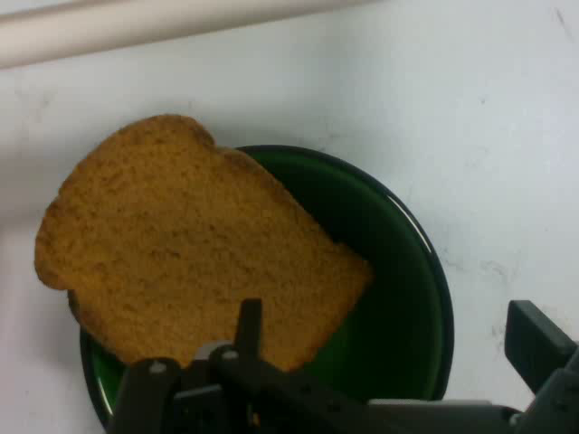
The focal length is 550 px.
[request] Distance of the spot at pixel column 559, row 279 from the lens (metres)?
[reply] 0.292
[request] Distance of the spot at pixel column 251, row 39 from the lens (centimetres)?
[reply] 33.1
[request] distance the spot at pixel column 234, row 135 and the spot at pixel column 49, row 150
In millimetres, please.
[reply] 109
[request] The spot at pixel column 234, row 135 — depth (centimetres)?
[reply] 31.9
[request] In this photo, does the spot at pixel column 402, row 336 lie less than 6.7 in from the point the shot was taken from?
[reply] No.
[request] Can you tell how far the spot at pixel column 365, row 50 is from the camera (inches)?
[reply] 12.8
